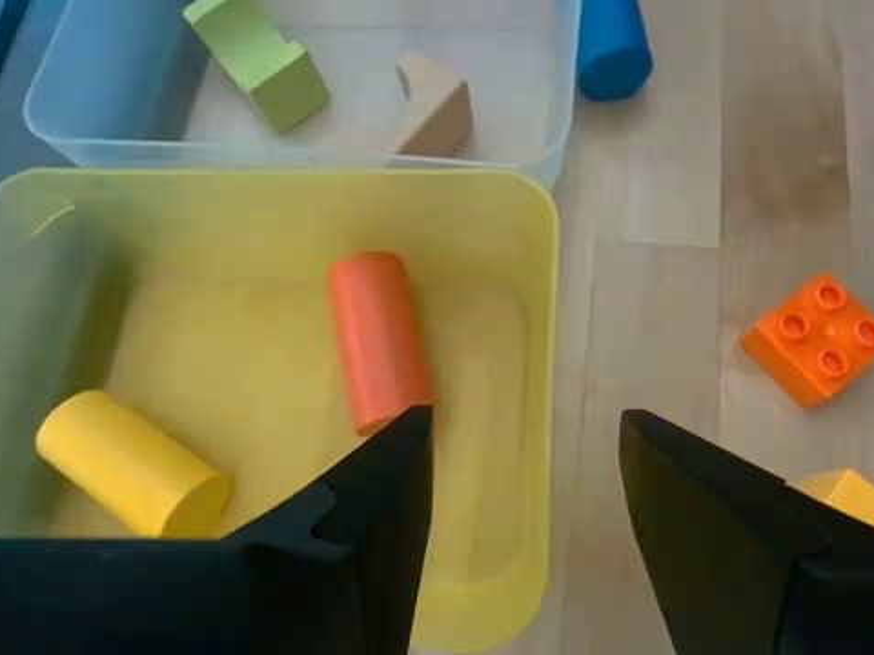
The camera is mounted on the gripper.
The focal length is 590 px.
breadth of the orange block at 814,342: 3.6 cm
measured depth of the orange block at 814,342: 19.1 cm
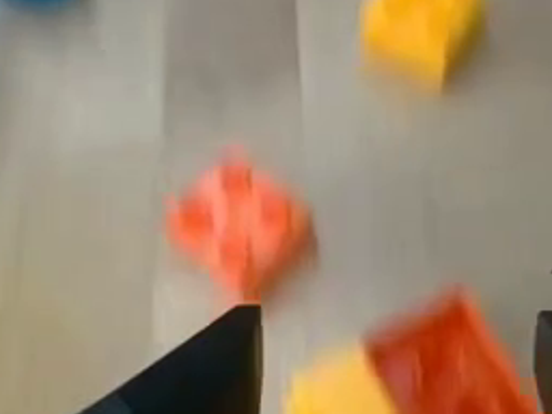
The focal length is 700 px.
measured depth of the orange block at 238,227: 19.9 cm
